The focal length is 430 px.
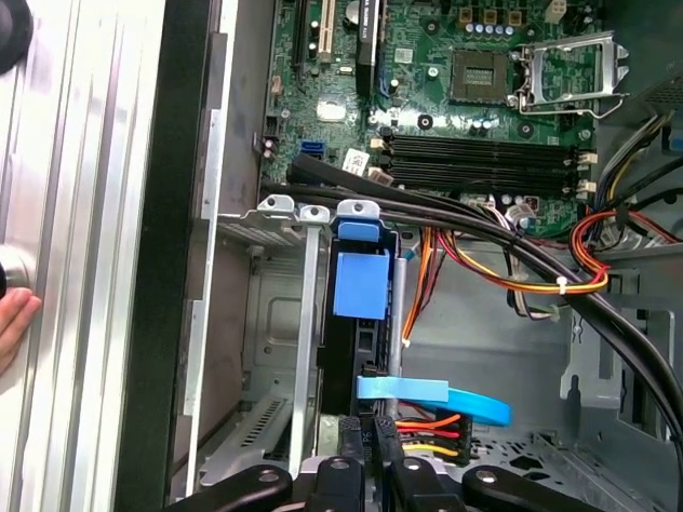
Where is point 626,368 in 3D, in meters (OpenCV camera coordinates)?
(0.178, 0.070, 0.262)

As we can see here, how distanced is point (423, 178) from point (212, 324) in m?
0.177

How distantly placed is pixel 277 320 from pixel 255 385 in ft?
0.169

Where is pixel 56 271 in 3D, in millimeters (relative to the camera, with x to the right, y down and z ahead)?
(-229, 13, 342)

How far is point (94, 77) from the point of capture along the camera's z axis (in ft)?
1.155

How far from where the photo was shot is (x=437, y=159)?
0.313 m

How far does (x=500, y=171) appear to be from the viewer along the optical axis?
310 millimetres

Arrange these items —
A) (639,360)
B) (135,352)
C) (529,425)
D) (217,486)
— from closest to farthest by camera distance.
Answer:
(217,486), (135,352), (639,360), (529,425)

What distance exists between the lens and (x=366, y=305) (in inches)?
6.80

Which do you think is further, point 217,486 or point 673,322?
point 673,322

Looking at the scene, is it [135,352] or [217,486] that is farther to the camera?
[135,352]

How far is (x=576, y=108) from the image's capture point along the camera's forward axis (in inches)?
12.11

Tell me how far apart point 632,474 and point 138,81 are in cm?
44.7

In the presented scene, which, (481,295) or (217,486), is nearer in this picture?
(217,486)

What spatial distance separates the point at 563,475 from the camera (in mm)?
254

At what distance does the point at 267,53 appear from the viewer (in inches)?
12.59

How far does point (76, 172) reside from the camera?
0.348m

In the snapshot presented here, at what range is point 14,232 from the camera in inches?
13.58

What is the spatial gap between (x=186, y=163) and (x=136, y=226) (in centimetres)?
20.9

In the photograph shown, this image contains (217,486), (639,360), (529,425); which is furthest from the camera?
(529,425)

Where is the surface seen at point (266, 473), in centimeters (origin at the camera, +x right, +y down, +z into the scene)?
(-1.8, 5.3, 10.4)

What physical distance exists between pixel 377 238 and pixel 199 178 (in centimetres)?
7.4

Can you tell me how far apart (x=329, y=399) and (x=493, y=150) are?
225 millimetres
